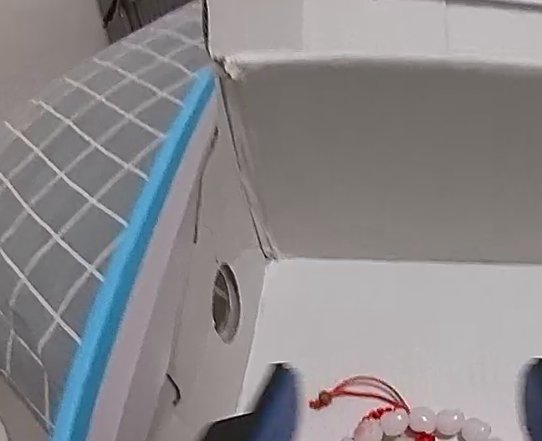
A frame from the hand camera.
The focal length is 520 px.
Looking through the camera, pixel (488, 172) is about two hundred eleven millimetres away.
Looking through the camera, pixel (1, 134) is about four hundred forty-six millimetres away.
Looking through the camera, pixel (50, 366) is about two hundred seventy-four millimetres away.
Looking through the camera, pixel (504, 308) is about two hundred thirty-three millimetres away.
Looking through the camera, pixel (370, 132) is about two hundred nine millimetres away.
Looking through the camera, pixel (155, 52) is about four hundred seventy-seven millimetres away.
